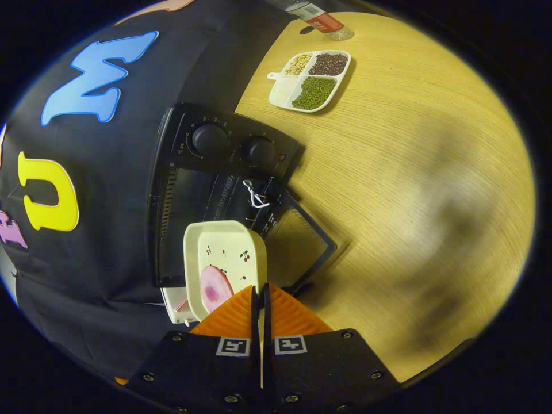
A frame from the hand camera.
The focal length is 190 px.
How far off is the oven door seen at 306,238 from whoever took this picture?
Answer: 19.4 centimeters
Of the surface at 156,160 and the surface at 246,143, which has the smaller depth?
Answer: the surface at 156,160
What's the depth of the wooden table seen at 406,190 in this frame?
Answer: 14.6 centimeters
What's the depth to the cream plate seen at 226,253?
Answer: 17.5 centimeters
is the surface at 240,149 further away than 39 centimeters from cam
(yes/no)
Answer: no
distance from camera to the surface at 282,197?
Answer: 22.8 centimeters
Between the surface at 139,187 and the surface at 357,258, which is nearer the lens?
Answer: the surface at 357,258
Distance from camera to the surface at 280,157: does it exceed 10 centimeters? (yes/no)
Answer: yes
